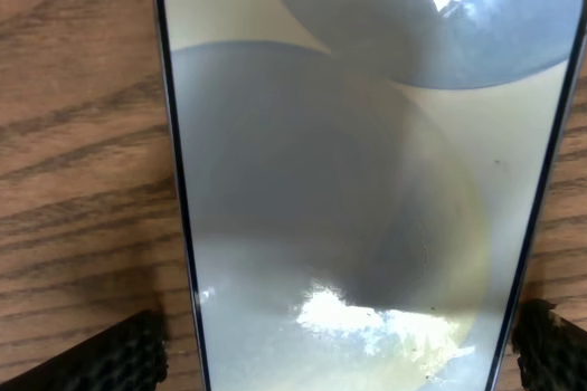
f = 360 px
How far do the arm's fingertips sit from the phone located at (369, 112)?
1: 3.2cm
2: 10.7cm
3: 5.8cm
-> 3
